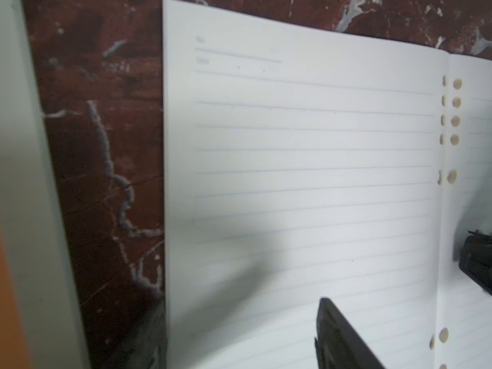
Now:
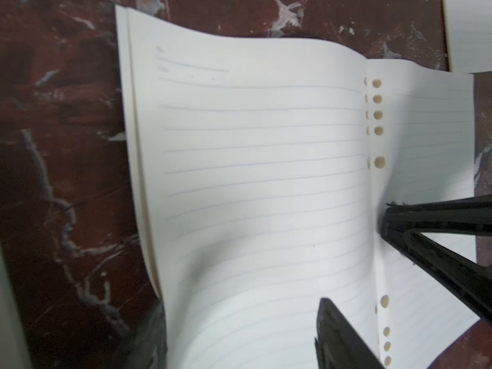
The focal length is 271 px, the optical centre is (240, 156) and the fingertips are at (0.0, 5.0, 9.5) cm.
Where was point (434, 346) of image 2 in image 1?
out of view
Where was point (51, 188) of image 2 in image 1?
[113, 164]
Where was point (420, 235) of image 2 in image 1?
out of view
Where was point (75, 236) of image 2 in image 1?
[133, 215]
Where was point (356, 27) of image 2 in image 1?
[445, 7]
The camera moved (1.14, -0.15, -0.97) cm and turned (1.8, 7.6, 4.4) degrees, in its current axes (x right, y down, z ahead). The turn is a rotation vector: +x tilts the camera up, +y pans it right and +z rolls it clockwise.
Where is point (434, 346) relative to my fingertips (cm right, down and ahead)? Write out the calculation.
Match in image 1: out of view, so can't triangulate
Depth ≈ 21.5 cm
Right of the camera ≈ 15.5 cm
Down from the camera ≈ 14.2 cm
From the fingertips = (right, down, depth) − fingertips = (15.5, 14.2, 21.5) − (0.0, 5.0, 9.5) = (15.5, 9.2, 12.0) cm
Between the fingers? no
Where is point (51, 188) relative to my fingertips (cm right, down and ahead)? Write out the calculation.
Match in image 1: (113, 164)
Lens distortion: small
With the camera's turn undone = (113, 164) rotated by (-1.8, -7.6, -4.4) degrees = (67, 185)
Disparity in x = 67 − 51 = 16 px
Pixels from centre = 67 − 240 = -173 px
Depth = (focal length × move right − pixels from centre × move ahead) / disparity = (271 × 1.14 − (-173) × (-0.97)) / 16 = (308.94 − 167.81) / 16 = 141.13 / 16 = 8.8 cm
Right of the camera = (x − centre x) × depth / focal length = (51 − 240) × 8.8 / 271 = -6.1 cm
Down from the camera = (y − centre y) × depth / focal length = (188 − 156) × 8.8 / 271 = 1.0 cm
From the fingertips = (right, down, depth) − fingertips = (-6.1, 1.0, 8.8) − (0.0, 5.0, 9.5) = (-6.1, -4.0, -0.7) cm
Between the fingers? no
